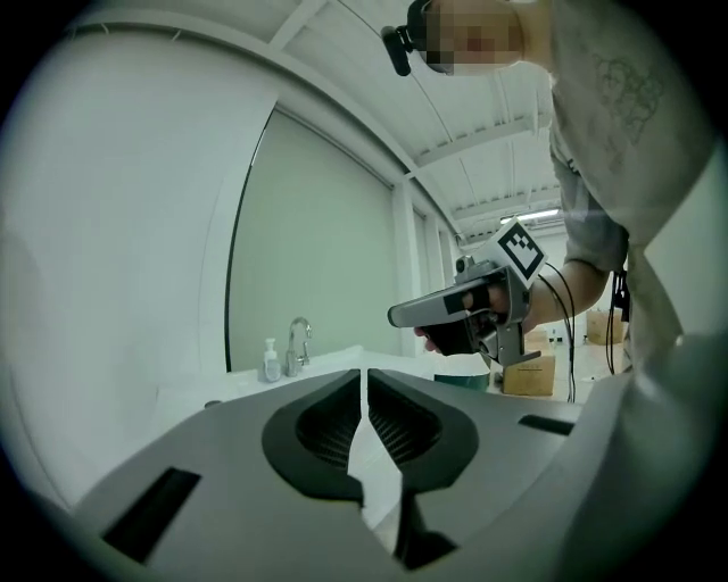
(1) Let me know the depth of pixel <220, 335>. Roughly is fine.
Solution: About 53 centimeters
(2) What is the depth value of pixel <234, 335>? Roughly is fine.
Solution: About 68 centimeters
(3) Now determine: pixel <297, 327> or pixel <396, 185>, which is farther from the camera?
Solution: Pixel <396, 185>
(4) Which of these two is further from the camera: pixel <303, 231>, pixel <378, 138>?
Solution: Pixel <378, 138>
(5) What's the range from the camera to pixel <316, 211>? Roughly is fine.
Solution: About 112 centimeters
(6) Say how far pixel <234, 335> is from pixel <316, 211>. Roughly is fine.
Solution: About 92 centimeters
